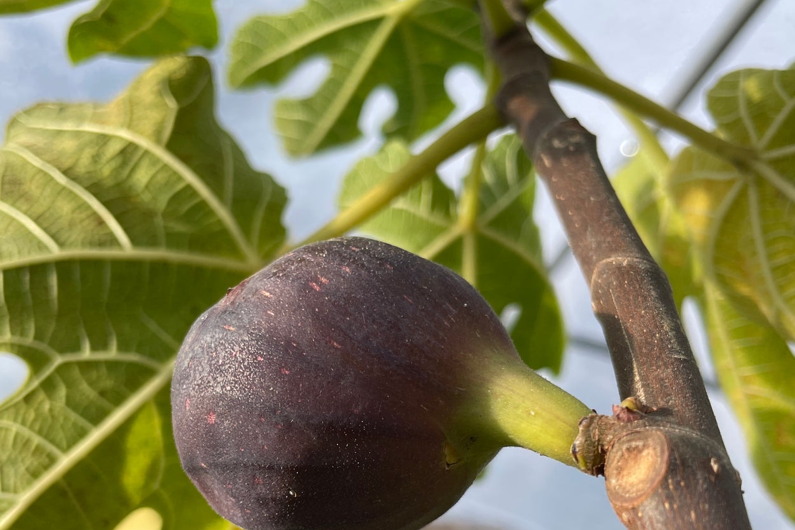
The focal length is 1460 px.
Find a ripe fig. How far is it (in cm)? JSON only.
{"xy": [352, 396], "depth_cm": 22.0}
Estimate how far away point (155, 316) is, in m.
0.30
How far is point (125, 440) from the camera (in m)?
0.30
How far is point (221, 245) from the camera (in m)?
0.31
